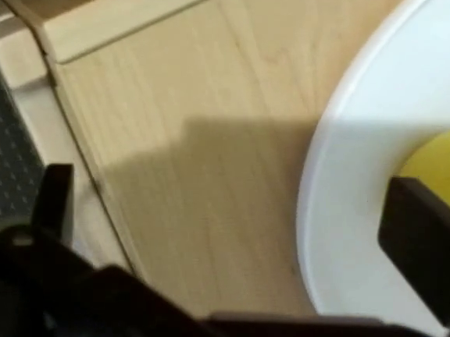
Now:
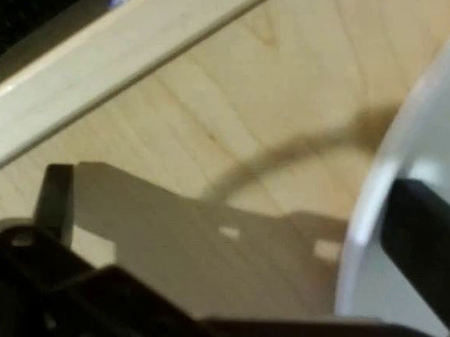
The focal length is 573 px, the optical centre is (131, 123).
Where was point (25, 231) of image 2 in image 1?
on the gripper
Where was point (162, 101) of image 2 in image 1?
[217, 17]
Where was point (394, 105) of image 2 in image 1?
[332, 41]
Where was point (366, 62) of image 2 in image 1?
[324, 13]
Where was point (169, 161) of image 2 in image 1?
[211, 55]
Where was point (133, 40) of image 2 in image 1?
out of view
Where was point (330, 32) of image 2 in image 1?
out of view
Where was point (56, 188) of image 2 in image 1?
on the gripper
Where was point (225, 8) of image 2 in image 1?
out of view
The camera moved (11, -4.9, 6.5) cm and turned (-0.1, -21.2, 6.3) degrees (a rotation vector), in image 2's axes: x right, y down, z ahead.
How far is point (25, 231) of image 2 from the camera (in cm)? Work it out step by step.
Match in image 1: it moves with the camera, so can't triangulate
Estimated depth ≈ 11.6 cm
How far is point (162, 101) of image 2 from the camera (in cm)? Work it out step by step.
Match in image 1: (217, 17)
Lens distortion: small
With the camera's turn undone = (217, 17) rotated by (0.1, 21.2, -6.3) degrees = (443, -21)
Disparity in x = 443 - 162 = 281 px
Pixels from centre = 443 - 131 = 312 px
Depth = (focal length · move right - pixels from centre · move ahead) / disparity = (573 · 11 - 312 · 6.5) / 281 = (6303 - 2028) / 281 = 4275 / 281 = 15.2 cm
